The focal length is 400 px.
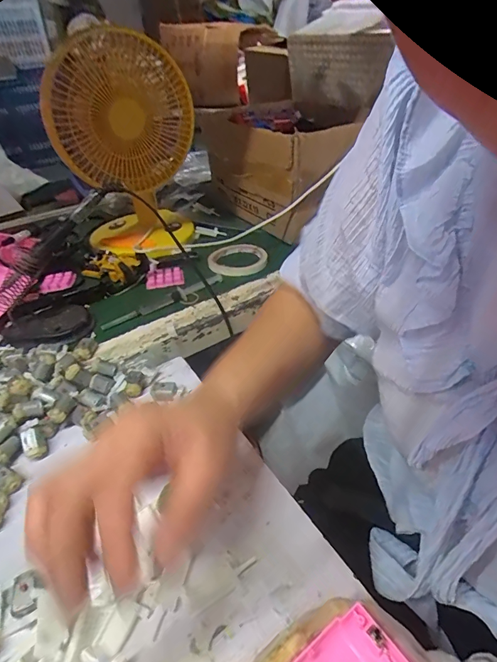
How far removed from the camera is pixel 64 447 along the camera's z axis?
40.0 centimetres

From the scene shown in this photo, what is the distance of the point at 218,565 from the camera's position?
299 mm

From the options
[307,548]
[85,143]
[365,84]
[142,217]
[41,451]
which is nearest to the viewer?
[307,548]

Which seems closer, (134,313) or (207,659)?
(207,659)

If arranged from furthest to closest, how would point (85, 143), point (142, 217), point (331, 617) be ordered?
point (142, 217) > point (85, 143) > point (331, 617)

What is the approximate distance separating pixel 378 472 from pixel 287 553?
0.130m

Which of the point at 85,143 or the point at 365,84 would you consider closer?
the point at 85,143

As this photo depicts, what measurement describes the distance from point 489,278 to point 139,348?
1.286ft

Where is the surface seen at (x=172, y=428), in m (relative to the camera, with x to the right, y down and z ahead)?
(-0.042, 0.055, 0.221)

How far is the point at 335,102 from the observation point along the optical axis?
105.7cm

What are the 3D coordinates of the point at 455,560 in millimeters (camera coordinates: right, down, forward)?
(124, 137, 236)

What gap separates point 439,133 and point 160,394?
34.0 centimetres

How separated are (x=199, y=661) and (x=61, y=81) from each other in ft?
2.114

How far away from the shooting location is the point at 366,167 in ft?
0.906

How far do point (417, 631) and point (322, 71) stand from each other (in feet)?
3.951

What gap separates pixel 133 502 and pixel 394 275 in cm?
21.8

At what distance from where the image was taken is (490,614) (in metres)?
0.291

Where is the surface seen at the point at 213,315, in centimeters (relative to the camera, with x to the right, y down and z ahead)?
(-4.9, -2.1, 54.1)

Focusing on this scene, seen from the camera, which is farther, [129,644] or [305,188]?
[305,188]

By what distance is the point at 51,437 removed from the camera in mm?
410

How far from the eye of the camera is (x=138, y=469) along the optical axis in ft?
0.664

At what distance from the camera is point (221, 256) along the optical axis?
2.268 ft

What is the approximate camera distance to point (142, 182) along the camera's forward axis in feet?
2.077
